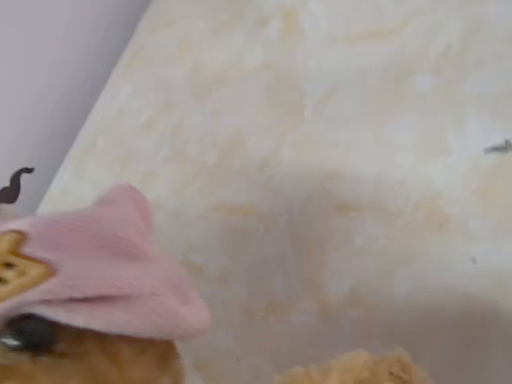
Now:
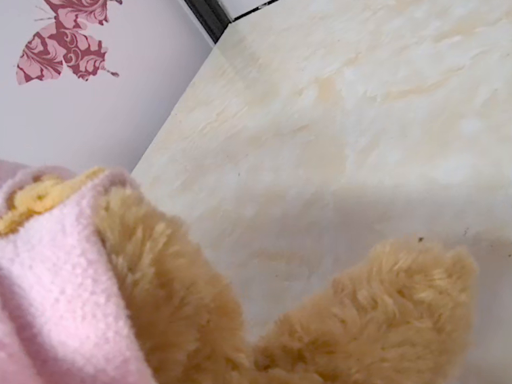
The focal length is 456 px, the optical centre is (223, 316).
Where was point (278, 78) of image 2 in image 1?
[243, 2]
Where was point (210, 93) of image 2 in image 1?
[175, 11]
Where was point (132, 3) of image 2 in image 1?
out of view
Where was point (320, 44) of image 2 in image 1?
out of view
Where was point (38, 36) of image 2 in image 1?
out of view
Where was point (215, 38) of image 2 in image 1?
out of view
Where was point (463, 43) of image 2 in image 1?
out of view
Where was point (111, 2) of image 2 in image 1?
out of view
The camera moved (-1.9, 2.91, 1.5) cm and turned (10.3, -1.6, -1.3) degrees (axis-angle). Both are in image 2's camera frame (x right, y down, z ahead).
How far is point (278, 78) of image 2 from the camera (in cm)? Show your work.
Same point in image 1: (243, 2)
Lens distortion: small, but non-square pixels can throw off triangulation
Estimated depth ≈ 48.6 cm
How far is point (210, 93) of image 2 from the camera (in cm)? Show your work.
Same point in image 1: (175, 11)
Lens distortion: small, but non-square pixels can throw off triangulation
Estimated depth ≈ 59.7 cm
